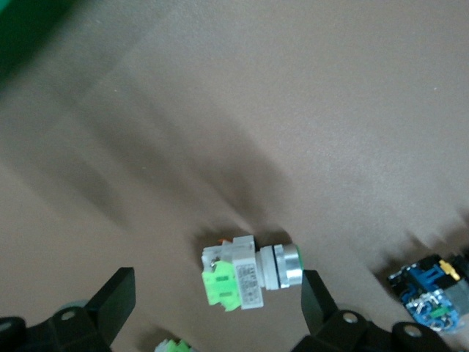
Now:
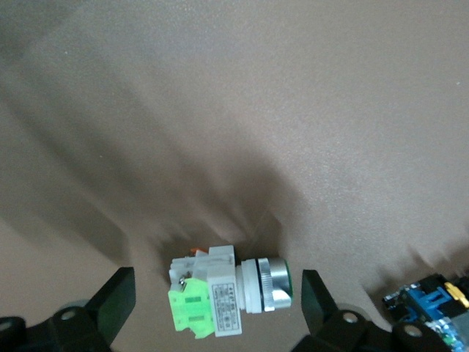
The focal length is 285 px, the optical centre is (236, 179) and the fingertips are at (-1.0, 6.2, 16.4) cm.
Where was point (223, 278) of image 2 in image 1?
[245, 260]
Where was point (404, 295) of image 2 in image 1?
[406, 273]
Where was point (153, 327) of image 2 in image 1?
[191, 302]
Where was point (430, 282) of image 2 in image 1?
[428, 261]
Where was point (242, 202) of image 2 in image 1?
[257, 199]
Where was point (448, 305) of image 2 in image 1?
[441, 279]
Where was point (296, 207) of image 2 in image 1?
[303, 201]
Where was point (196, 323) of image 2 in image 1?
[225, 298]
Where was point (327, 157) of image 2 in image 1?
[327, 157]
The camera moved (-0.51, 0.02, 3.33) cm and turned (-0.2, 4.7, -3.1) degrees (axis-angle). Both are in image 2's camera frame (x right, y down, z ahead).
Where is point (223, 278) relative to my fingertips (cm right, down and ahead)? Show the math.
Match in image 1: (245, 260)
Lens distortion: small
Corrected for the turn = (245, 260) rotated by (0.2, -4.7, 3.1) degrees = (217, 259)
Parallax in y = 259 - 278 = -19 px
Pixels from centre = 259 - 179 = 80 px
Depth = (focal length · move down - pixels from centre · move ahead) / parallax = (285 · 0.02 - 80 · 3.33) / (-19) = (5.7 - 266.4) / (-19) = -260.7 / (-19) = 13.7 cm
Right of the camera = (x - centre x) · depth / focal length = (223 - 236) · 13.7 / 285 = -0.6 cm
Down from the camera = (y - centre y) · depth / focal length = (278 - 179) · 13.7 / 285 = 4.8 cm
Offset = (right, down, depth) - fingertips = (-0.6, 4.8, 13.7) - (-1.0, 6.2, 16.4) = (0.4, -1.4, -2.7) cm
If I closed now, would that point be between the fingertips? maybe
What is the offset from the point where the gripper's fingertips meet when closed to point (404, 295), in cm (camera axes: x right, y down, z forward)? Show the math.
Match in image 1: (406, 273)
Lens distortion: small
Corrected for the turn = (406, 273) rotated by (0.2, -4.7, 3.1) degrees = (371, 276)
Parallax in x = 371 - 404 = -33 px
Pixels from centre = 371 - 236 = 135 px
Depth = (focal length · move right - pixels from centre · move ahead) / parallax = (285 · (-0.51) - 135 · 3.33) / (-33) = (-145.35 - 449.55) / (-33) = -594.9 / (-33) = 18.0 cm
Right of the camera = (x - centre x) · depth / focal length = (404 - 236) · 18.0 / 285 = 10.6 cm
Down from the camera = (y - centre y) · depth / focal length = (295 - 179) · 18.0 / 285 = 7.3 cm
Offset = (right, down, depth) - fingertips = (10.6, 7.3, 18.0) - (-1.0, 6.2, 16.4) = (11.6, 1.1, 1.6) cm
If I closed now, would that point be between the fingertips? no
